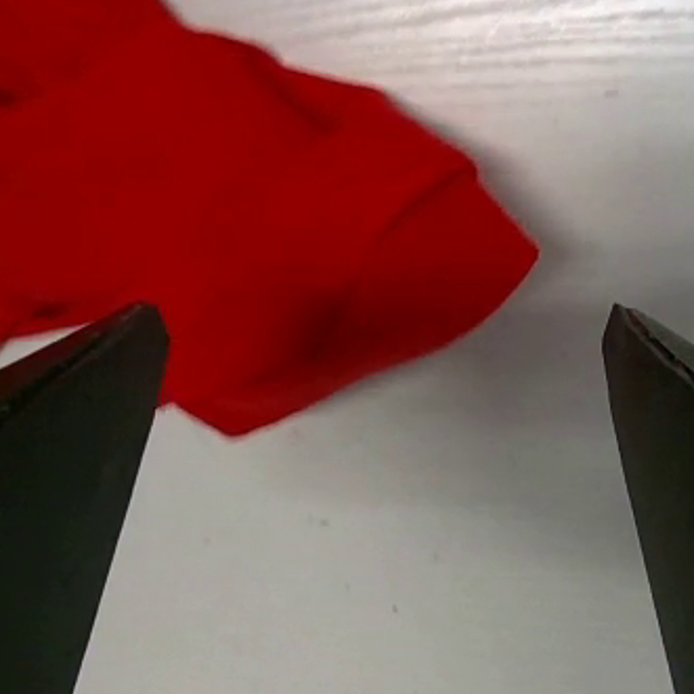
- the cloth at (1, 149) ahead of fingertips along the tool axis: 8.5 cm
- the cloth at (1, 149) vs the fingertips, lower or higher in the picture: higher
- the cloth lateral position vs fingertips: 11.4 cm to the left
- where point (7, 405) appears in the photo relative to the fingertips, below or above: below
